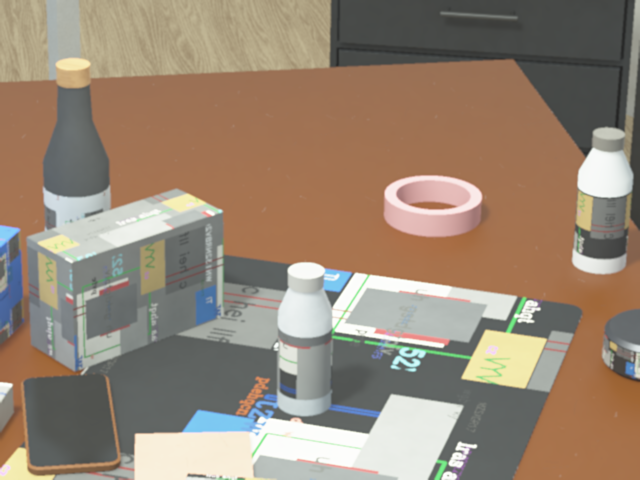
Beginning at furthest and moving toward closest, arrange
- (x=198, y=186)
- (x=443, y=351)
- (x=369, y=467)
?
(x=198, y=186), (x=443, y=351), (x=369, y=467)

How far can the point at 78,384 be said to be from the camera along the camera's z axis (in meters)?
1.87

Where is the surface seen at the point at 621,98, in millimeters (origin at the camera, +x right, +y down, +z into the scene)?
(532, -249, 3871)

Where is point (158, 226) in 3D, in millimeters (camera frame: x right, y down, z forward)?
(-142, -12, 1931)

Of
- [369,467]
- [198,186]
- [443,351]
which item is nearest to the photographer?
[369,467]

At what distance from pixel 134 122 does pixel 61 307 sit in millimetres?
583

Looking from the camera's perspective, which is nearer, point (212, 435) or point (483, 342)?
point (212, 435)

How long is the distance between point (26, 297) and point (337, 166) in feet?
1.44

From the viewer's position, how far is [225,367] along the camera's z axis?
6.301 feet

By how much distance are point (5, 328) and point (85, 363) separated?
94 millimetres

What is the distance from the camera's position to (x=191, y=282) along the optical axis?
77.44 inches

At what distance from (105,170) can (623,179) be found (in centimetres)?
49.0

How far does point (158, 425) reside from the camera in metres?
1.83

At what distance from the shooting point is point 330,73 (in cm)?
259.9

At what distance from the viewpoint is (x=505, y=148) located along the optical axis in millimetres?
2396

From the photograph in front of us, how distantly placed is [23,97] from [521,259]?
2.221 feet

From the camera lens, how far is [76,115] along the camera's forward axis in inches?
76.84

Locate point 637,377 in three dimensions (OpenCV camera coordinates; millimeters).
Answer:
(276, 119, 1907)

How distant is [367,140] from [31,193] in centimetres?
38.4

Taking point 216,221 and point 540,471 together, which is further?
point 216,221

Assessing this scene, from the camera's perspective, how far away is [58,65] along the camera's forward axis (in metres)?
1.94

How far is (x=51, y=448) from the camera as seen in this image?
1.77m

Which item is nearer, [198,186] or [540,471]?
[540,471]
